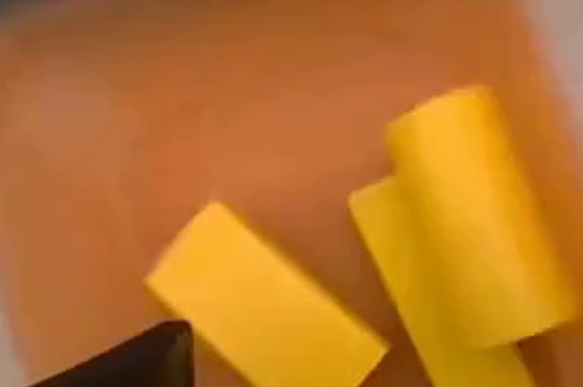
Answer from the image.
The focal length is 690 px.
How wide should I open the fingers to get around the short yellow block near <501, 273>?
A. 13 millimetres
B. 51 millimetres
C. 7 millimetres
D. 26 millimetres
D.
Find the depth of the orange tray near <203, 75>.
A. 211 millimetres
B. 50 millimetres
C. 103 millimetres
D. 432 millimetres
A.
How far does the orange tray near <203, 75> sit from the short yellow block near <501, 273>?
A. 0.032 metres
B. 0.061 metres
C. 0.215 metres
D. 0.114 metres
D.
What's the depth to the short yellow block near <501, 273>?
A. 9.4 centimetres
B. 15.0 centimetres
B.
